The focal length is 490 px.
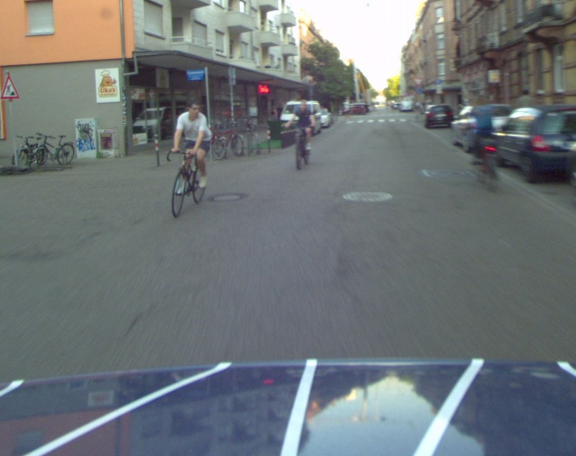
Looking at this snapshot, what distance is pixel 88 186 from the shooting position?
11.9m

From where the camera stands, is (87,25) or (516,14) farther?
(516,14)

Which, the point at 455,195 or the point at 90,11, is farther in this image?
the point at 90,11

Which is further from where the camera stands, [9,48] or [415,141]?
[415,141]

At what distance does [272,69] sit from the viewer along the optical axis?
34.5 metres

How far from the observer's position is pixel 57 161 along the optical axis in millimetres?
15658

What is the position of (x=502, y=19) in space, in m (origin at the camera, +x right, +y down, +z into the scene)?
(12.77, -12.16, 26.50)

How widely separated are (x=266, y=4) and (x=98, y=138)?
21096 mm

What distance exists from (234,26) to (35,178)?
53.6 feet

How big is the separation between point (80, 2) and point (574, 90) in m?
18.7

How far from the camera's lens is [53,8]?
16856 mm

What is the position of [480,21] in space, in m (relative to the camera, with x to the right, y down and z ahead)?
(14.16, -14.91, 32.85)

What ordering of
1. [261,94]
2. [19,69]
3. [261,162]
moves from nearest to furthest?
1. [261,162]
2. [19,69]
3. [261,94]

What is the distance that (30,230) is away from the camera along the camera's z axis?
7.82 meters

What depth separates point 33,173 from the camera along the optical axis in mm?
14817

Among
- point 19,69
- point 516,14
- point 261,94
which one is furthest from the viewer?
point 261,94

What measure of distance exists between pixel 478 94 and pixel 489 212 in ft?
100

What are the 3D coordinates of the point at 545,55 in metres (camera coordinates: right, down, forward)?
(11.58, -7.58, 20.28)

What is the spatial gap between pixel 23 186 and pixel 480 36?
3190cm

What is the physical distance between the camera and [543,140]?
27.3 feet

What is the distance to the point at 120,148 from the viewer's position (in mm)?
17754

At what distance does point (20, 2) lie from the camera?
1746 centimetres

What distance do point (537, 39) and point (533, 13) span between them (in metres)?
2.75
